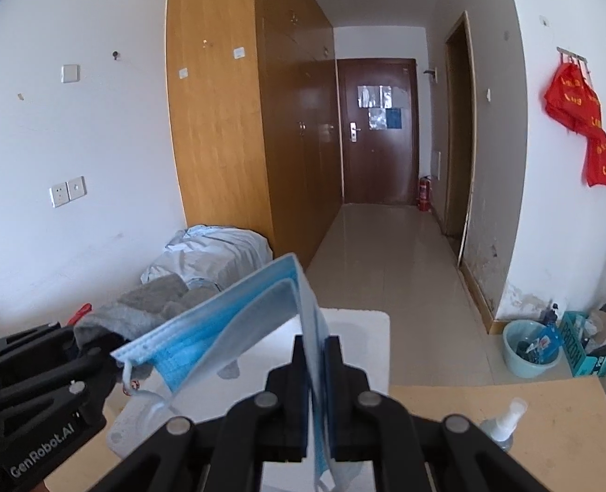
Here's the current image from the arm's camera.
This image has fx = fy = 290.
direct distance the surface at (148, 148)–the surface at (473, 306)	2.15 meters
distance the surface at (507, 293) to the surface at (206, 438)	1.59 meters
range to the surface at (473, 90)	1.52 meters
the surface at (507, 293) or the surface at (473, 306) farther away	The surface at (473, 306)
